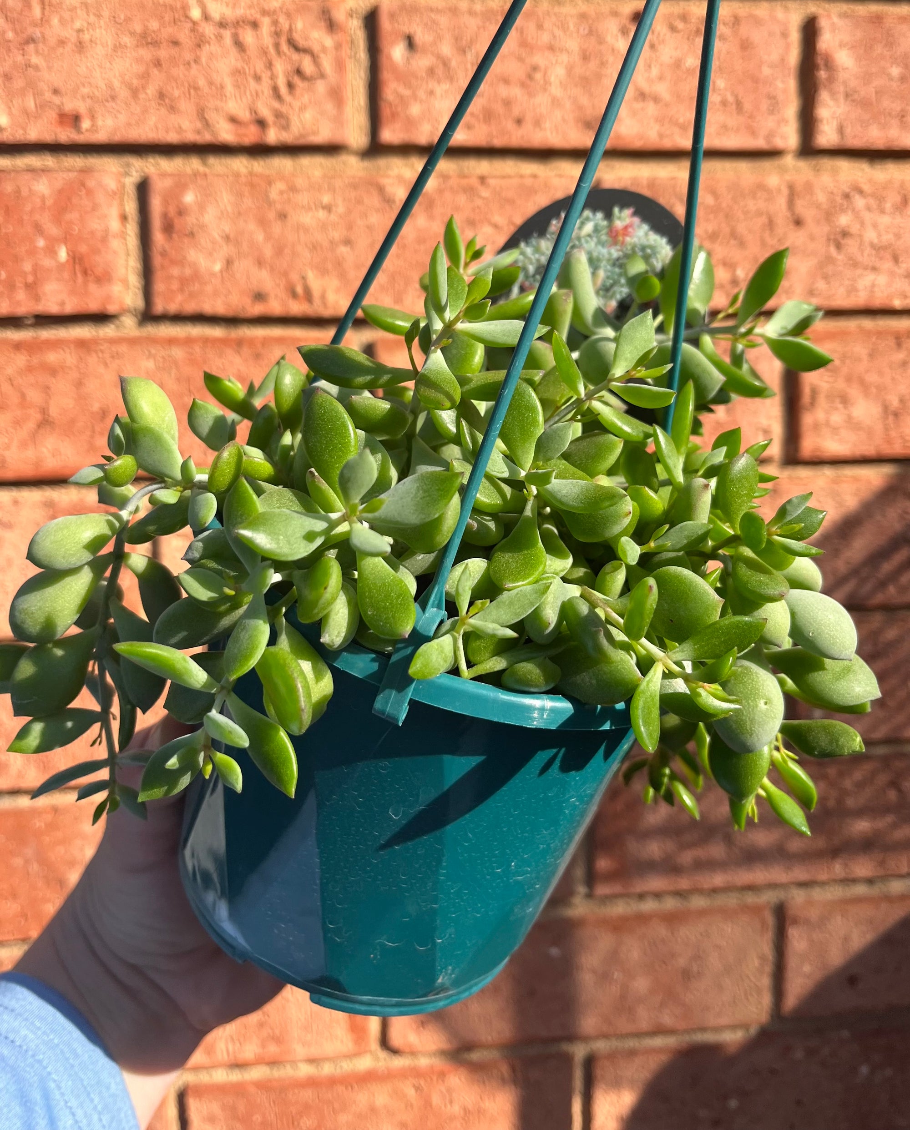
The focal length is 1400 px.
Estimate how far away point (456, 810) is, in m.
0.423
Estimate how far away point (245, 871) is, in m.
0.461
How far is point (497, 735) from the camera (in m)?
0.414
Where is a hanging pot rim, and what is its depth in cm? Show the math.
Location: (478, 694)
Edges: (295, 623), (628, 728)
Size in pixels = sqrt((628 - 295)^2 + (728 - 623)^2) = 349 px
True size: about 10.0 cm
Depth = focal length * true size / size in pixels = 1400 * 10.0 / 349 = 40.1 cm
